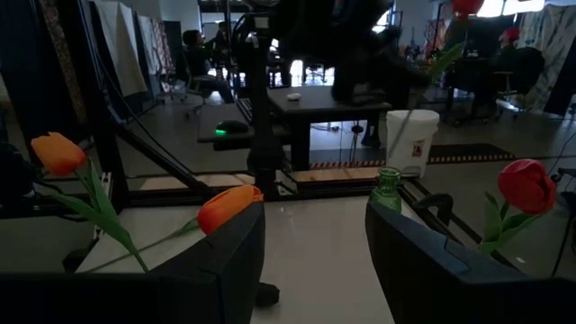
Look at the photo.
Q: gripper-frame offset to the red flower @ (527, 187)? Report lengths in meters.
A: The gripper should go 0.157m right, 0.033m down and 0.090m forward.
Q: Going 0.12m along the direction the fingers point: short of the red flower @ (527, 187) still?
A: no
